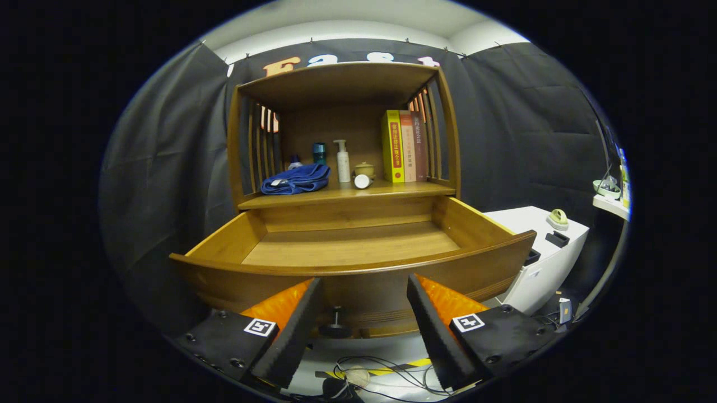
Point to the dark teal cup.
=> (319,152)
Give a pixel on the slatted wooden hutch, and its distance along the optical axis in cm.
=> (336,78), 40 cm
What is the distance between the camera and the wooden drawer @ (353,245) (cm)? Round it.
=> 42 cm.
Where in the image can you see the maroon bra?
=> Not in frame.
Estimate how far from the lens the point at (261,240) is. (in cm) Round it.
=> 46 cm.
